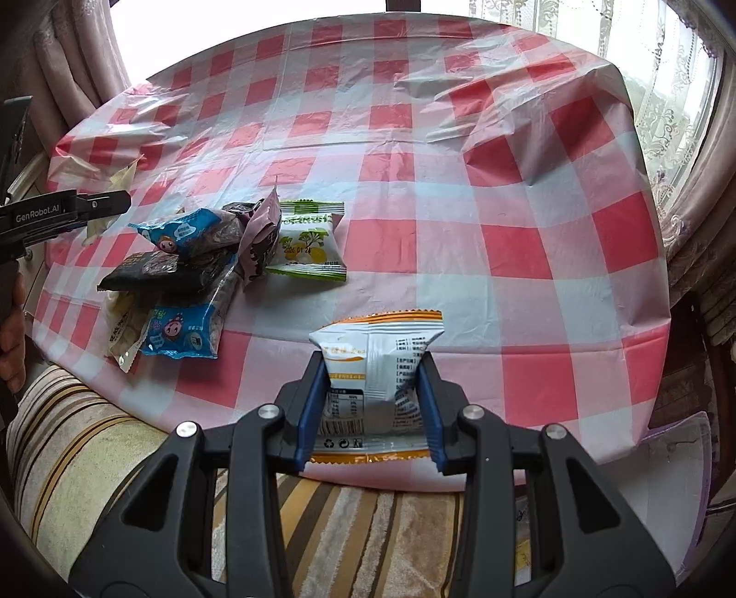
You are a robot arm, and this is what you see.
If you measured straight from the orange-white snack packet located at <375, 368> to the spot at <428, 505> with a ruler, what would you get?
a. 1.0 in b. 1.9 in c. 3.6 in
c. 3.6 in

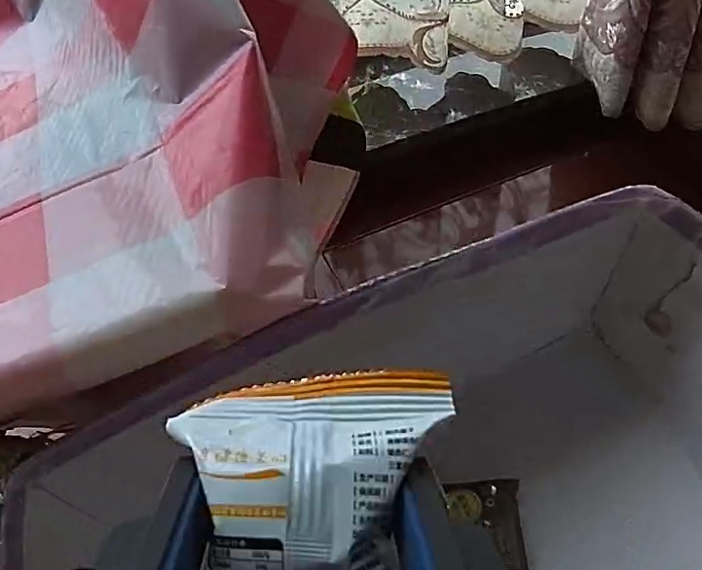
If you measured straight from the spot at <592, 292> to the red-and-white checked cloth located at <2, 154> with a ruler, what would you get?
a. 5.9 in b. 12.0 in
b. 12.0 in

